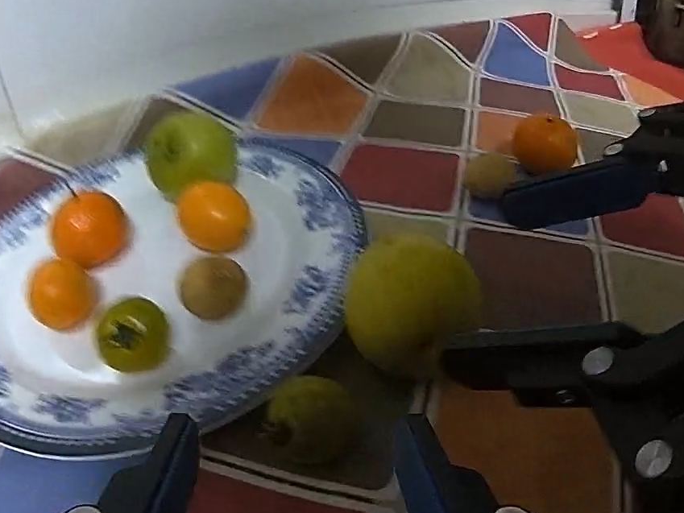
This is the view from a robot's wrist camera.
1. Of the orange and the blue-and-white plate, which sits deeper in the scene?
orange
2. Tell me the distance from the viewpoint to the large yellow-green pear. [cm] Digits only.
15
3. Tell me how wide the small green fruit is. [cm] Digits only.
3
